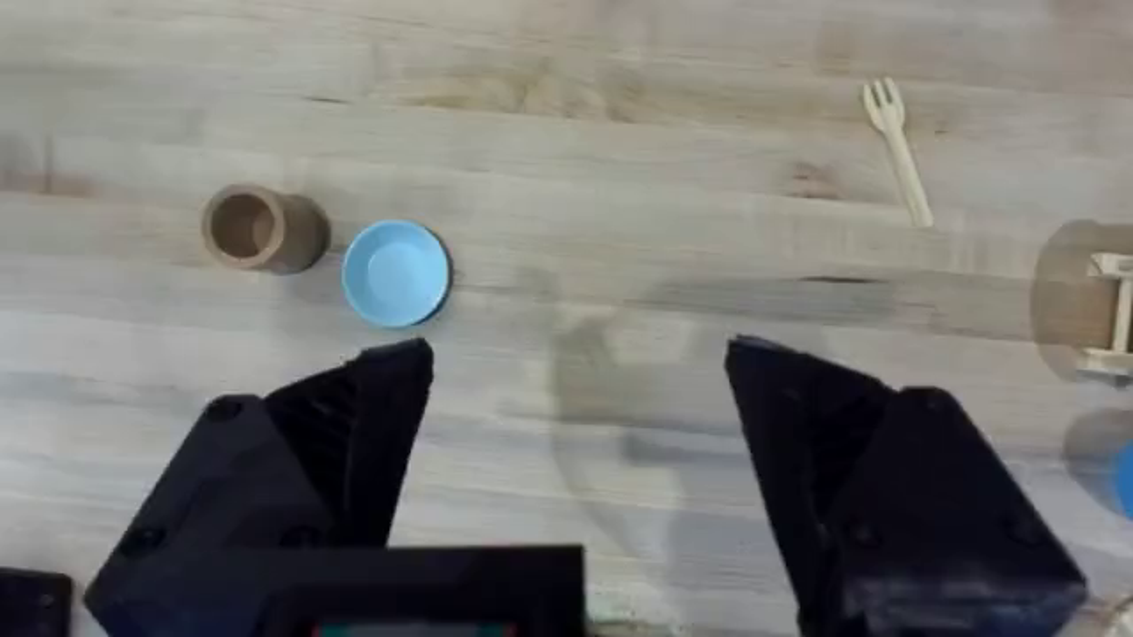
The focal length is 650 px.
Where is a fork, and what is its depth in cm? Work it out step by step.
Position in the image: (882, 99)
Endpoints: (874, 82), (932, 221)
Size in the image = √((932 − 874)² + (221 − 82)²) = 151 px
True size ≈ 11.0 cm
Distance from the camera = focal length × true size ÷ size in the image = 650 × 11.0 ÷ 151 = 47.4 cm
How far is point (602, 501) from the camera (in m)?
0.478
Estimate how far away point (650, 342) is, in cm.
47.9
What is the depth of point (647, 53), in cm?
48.3
